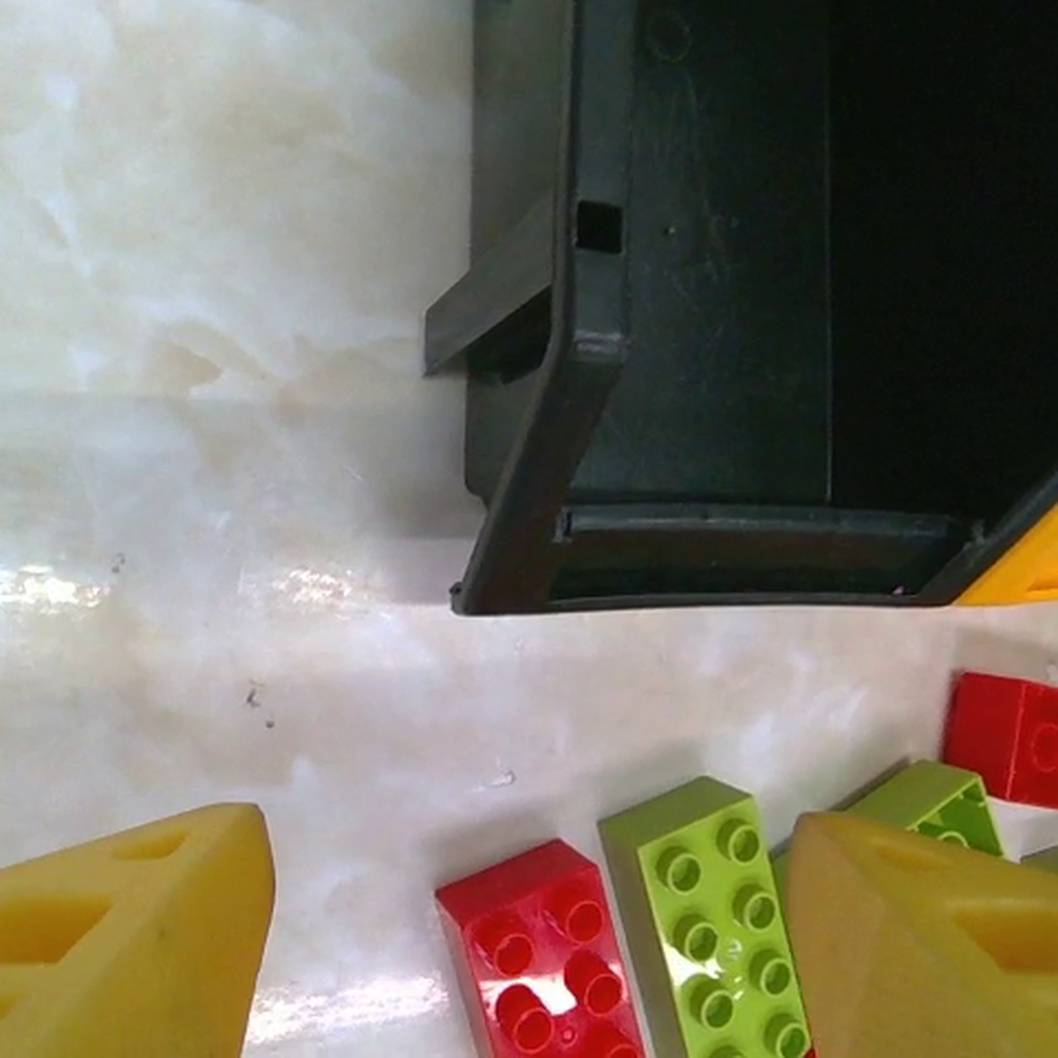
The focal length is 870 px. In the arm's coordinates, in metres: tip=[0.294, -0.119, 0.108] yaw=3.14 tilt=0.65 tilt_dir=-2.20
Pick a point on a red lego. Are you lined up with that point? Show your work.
Red lego: pixel (530, 931)
Where the gripper would land if lowered straight down: (343, 724)
Offset right in the picture ≈ 0.034 m
Offset up in the picture ≈ -0.041 m
Picture right, in the arm's axes = (cos(yaw), sin(yaw)) = (cos(3.14), sin(3.14)) = (-1.000, 0.002)
Picture up, in the arm's axes = (-sin(yaw), cos(yaw)) = (-0.002, -1.000)
Move = offset right · picture right + offset up · picture up = 0.034 · (-1.000, 0.002) + (-0.041) · (-0.002, -1.000) = (-0.034, 0.041) m
Goal = tip + move = (0.294, -0.119) + (-0.034, 0.041) = (0.260, -0.078) m
Length of the move = √((-0.034)² + 0.041²) = 0.053 m
Lined up (within 0.02 m)? 0.053 ≥ 0.02, so no
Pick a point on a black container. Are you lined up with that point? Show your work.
Black container: pixel (799, 320)
Where the gripper would land if lowered straight down: (343, 724)
Offset right in the picture ≈ 0.114 m
Offset up in the picture ≈ 0.097 m
Picture right, in the arm's axes = (cos(yaw), sin(yaw)) = (cos(3.14), sin(3.14)) = (-1.000, 0.002)
Picture up, in the arm's axes = (-sin(yaw), cos(yaw)) = (-0.002, -1.000)
Move = offset right · picture right + offset up · picture up = 0.114 · (-1.000, 0.002) + 0.097 · (-0.002, -1.000) = (-0.114, -0.097) m
Goal = tip + move = (0.294, -0.119) + (-0.114, -0.097) = (0.180, -0.216) m
Length of the move = √((-0.114)² + (-0.097)²) = 0.150 m
Lined up (within 0.02 m)? 0.150 ≥ 0.02, so no
